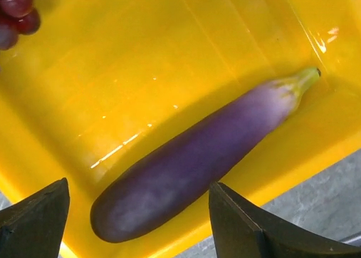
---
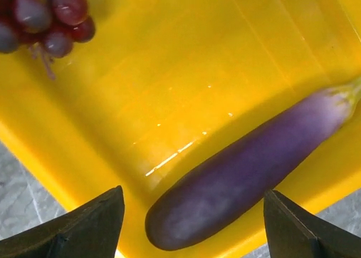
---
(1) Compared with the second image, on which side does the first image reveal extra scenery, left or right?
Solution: Right
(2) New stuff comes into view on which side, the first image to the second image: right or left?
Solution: Left
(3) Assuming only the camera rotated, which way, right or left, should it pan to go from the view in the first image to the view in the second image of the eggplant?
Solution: Left
